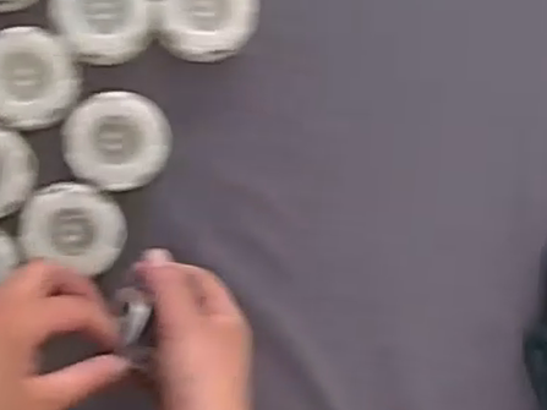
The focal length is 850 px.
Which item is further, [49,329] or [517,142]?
[517,142]

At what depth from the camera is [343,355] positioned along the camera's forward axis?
60.5cm

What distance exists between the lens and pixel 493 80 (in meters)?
0.608

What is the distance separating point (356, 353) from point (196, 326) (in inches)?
7.48

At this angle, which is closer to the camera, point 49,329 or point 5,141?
point 49,329

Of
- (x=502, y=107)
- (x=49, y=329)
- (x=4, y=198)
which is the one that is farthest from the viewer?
(x=502, y=107)

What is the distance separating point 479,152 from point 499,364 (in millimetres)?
156

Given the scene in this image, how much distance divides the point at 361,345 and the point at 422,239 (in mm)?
87

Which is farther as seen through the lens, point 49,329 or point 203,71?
point 203,71

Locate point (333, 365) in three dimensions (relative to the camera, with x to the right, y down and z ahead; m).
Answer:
(0.042, 0.113, 0.603)

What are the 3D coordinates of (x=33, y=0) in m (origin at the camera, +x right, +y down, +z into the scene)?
(-0.170, -0.145, 0.594)

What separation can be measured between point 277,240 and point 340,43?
0.471 feet

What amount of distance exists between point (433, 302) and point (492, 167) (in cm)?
10.6

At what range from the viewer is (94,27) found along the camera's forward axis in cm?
56.1

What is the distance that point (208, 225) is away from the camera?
1.962ft

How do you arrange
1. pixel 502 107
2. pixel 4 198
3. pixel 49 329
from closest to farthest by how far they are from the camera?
pixel 49 329 < pixel 4 198 < pixel 502 107

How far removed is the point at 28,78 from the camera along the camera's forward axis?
0.566 meters

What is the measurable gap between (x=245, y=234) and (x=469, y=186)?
16.4cm

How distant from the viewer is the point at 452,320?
62.3 cm

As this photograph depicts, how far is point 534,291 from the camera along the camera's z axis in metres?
0.632

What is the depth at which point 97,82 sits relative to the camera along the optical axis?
1.878 ft

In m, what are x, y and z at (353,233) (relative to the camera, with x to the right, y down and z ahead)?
(0.056, 0.020, 0.602)

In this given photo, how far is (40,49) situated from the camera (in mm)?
573
